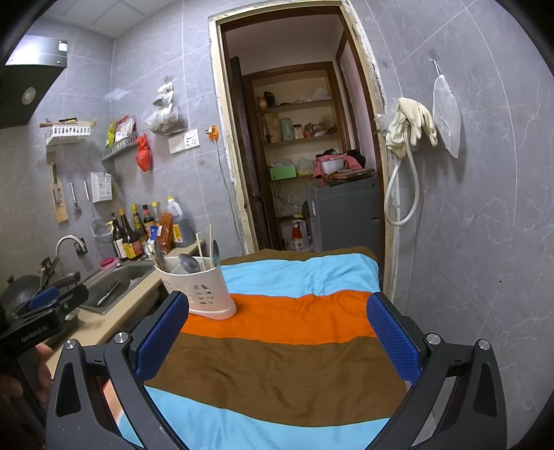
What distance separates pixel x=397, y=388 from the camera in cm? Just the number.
20.3
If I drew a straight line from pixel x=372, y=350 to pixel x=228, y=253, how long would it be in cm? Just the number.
89.3
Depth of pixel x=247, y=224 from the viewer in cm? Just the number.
103.6
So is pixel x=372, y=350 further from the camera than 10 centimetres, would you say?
Yes.
